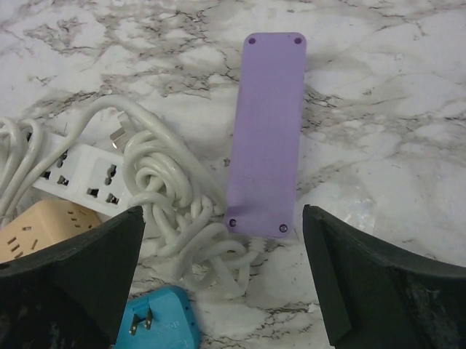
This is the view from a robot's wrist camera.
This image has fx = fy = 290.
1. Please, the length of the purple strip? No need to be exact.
158 mm
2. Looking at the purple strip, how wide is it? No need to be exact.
48 mm
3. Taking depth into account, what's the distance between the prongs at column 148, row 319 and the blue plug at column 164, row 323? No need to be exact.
13 mm
